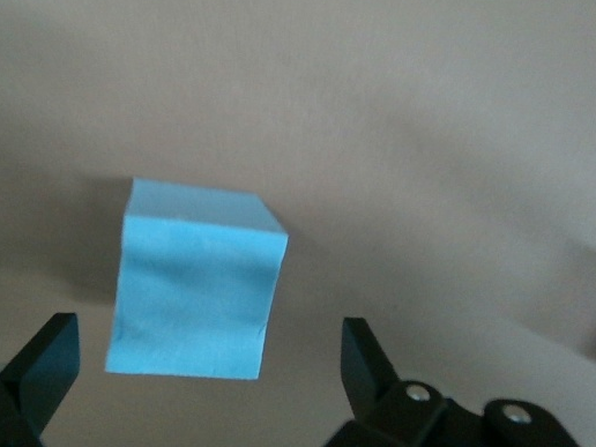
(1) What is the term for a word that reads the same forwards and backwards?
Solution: Such a word is called a palindrome.
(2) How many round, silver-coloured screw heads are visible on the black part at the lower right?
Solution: Two
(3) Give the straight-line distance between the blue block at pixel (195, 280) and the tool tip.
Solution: Approximately 1.1 inches.
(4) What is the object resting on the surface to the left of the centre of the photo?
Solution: A blue block
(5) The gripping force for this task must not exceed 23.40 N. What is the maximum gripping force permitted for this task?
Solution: 23.40 N
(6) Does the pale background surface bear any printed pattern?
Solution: No, the surface is plain, with only soft shadows across it.
